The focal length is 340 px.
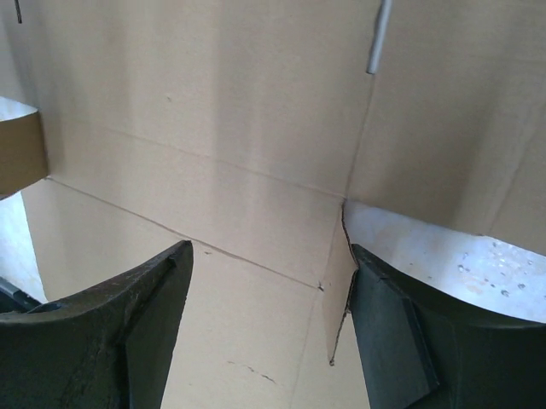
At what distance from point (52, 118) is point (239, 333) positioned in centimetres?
22.4

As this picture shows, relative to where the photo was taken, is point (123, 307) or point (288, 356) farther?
point (288, 356)

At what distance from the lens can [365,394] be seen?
8.26 inches

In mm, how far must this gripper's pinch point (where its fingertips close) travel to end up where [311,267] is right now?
56

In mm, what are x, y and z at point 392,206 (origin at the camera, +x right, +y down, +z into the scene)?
(58, 0, 162)

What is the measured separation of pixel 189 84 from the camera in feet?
0.631

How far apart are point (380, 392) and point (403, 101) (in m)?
0.114

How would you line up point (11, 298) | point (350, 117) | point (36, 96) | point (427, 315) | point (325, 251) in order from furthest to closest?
1. point (11, 298)
2. point (36, 96)
3. point (325, 251)
4. point (350, 117)
5. point (427, 315)

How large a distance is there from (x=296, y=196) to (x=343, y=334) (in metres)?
0.090

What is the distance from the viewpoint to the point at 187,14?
0.584 feet

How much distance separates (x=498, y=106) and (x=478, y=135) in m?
0.012

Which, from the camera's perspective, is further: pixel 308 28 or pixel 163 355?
pixel 308 28

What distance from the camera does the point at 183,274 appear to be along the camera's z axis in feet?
0.441

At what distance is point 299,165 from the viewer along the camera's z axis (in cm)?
17.8

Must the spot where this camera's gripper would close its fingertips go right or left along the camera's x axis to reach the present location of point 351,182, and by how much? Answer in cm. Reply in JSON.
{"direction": "right", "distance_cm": 4.3}

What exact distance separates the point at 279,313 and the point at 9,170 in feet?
0.763

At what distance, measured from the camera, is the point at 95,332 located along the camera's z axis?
0.068 m

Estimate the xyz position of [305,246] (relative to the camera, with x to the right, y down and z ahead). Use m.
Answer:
(0.019, 0.023, 0.193)

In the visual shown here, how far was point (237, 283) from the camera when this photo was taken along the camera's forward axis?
228mm

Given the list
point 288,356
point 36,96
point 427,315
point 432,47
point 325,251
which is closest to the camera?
point 427,315

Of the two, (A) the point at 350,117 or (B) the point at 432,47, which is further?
(A) the point at 350,117

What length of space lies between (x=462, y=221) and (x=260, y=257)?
115mm

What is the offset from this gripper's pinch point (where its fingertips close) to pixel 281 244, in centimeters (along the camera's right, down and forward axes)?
(0.9, 0.2, 5.1)

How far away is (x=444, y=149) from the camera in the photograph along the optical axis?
0.144m

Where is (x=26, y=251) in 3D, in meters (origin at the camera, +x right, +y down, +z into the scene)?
(-0.275, 0.050, 0.368)

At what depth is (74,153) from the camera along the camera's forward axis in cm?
26.5

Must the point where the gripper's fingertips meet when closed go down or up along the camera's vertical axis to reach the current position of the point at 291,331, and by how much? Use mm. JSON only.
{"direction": "down", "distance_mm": 62}
